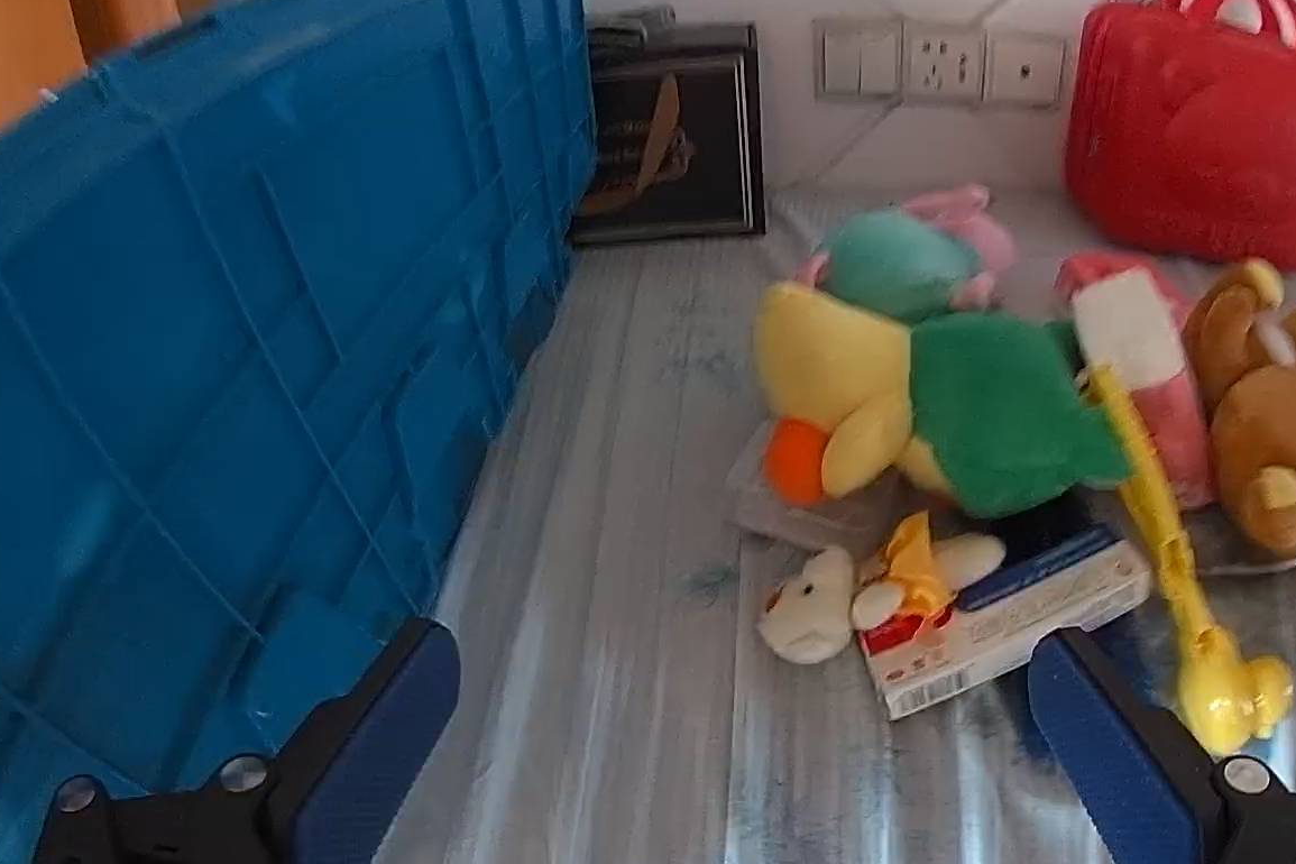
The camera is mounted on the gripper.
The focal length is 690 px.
Input: what is distance of the brown teddy bear seen at 1284,446 to the camera
(in millimeters) Leave out the unit.
Output: 268
Input: How wide must the gripper open to fit around the small white plush seen at 812,619, in millimeters? Leave out the unit.
Output: 54
Input: Which is farther away in this picture, the flat white box seen at 1009,625 or the big blue crate seen at 178,401?
Output: flat white box
Input: So how far away from us is the black box seen at 678,143 in this picture, in millimeters? Leave out the unit.
Output: 526
Input: Which one is farther, camera-wise: the yellow-green plush duck seen at 919,412 or the red bear-face case seen at 1211,143?
Output: red bear-face case
